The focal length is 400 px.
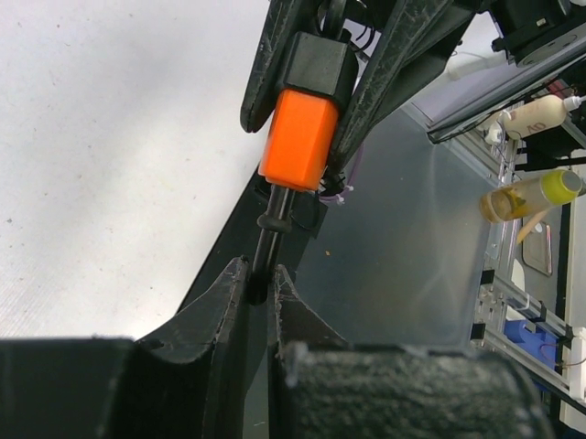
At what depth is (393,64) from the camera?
11.8 cm

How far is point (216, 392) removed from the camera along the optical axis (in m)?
0.06

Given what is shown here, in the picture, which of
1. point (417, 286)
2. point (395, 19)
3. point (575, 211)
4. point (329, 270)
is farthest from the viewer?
point (575, 211)

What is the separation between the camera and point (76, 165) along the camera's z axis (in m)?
0.49

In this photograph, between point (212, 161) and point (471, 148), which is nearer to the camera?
point (212, 161)

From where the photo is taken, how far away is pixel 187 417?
0.05 metres

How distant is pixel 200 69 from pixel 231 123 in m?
0.10

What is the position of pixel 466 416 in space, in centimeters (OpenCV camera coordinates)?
(1.3, 1.5, 3.0)

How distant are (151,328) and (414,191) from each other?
21.62 inches

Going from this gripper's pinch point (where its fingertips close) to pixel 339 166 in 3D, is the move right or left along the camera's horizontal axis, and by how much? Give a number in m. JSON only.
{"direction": "right", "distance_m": 0.027}

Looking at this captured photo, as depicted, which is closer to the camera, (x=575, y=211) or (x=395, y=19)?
(x=395, y=19)

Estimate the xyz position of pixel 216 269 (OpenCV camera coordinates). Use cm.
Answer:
(-10.7, 6.9, 54.6)

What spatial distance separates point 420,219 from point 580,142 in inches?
32.72

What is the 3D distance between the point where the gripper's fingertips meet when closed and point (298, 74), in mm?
72

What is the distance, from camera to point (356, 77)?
12.0 cm

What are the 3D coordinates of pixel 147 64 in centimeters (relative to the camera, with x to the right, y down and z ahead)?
(-21.5, -23.0, 57.7)

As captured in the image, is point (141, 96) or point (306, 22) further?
point (141, 96)

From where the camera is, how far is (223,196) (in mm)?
580

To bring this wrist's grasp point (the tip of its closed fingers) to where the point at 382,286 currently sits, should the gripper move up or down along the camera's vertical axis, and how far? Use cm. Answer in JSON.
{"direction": "down", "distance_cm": 9.7}

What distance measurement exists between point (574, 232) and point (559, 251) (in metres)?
0.14

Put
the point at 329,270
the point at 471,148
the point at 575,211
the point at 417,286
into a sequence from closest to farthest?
the point at 329,270 < the point at 417,286 < the point at 471,148 < the point at 575,211

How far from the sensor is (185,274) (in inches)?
20.54

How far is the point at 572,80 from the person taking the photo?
1.01m

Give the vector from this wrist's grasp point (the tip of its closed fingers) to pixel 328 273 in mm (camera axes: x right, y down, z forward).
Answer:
(68, 68, 487)

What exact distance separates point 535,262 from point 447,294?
1.84 m

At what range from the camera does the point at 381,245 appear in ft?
2.32

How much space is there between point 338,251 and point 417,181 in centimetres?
26.0
